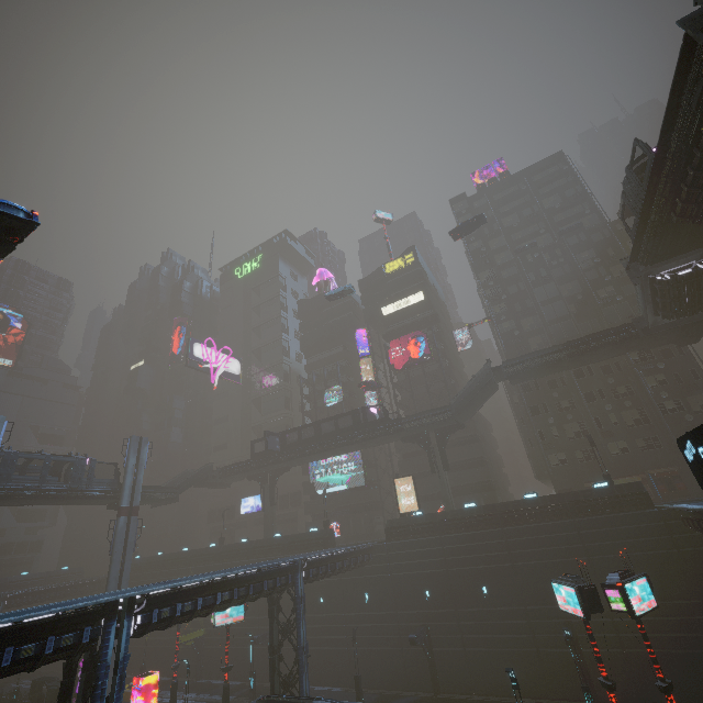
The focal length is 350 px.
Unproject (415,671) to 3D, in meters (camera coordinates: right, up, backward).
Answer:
(5.88, -29.32, -32.19)

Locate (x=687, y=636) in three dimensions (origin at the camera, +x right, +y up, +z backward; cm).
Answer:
(2367, -2011, -2480)

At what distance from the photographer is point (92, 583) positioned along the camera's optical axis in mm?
56281

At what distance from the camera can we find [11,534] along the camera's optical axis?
79000 mm

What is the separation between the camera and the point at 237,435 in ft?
244

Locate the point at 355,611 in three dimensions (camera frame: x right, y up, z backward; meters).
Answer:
(0.40, -27.02, -36.56)

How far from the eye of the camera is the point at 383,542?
3772 centimetres

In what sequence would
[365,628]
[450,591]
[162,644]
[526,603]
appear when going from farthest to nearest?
[162,644] → [365,628] → [450,591] → [526,603]

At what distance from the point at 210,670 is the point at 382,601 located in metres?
25.2

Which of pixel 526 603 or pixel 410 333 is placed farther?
pixel 410 333

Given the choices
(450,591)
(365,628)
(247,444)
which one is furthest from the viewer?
(247,444)

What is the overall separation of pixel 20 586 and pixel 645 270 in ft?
321

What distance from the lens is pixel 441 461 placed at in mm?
40594

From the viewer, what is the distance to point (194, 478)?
165 feet

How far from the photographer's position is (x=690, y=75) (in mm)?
15992

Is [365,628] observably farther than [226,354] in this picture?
No

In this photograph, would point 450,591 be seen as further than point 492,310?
No

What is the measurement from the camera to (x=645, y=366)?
38969 millimetres

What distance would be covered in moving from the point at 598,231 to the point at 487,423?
31.9 metres

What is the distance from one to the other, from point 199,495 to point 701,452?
85247 millimetres

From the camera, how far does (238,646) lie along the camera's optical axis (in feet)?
137

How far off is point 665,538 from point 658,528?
0.71 metres

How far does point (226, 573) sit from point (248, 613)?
2854 centimetres
